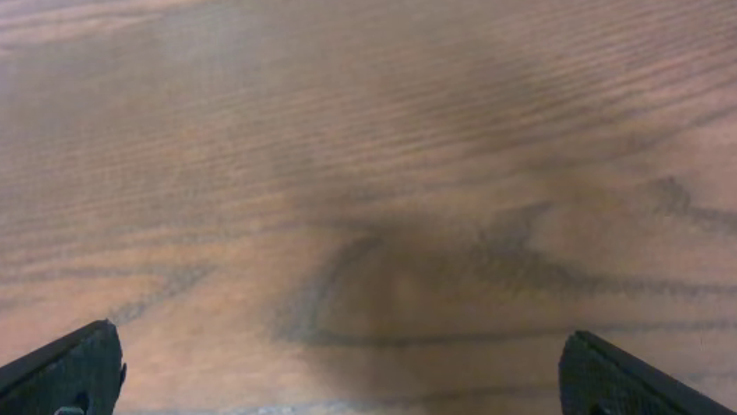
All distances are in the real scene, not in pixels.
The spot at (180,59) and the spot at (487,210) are 201mm apart.
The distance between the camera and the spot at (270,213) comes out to 220mm.
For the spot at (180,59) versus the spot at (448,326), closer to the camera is the spot at (448,326).
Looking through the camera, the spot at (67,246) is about 224mm away.
